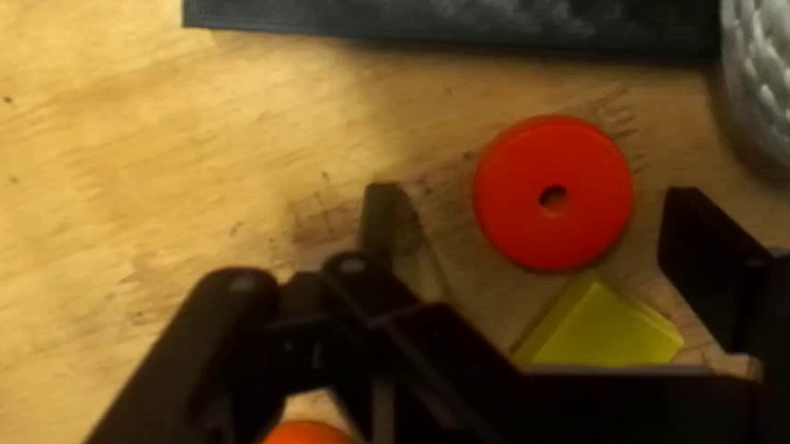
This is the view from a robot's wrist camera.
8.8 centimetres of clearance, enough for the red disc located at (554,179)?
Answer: Yes.
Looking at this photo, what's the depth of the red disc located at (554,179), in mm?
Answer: 152 millimetres.
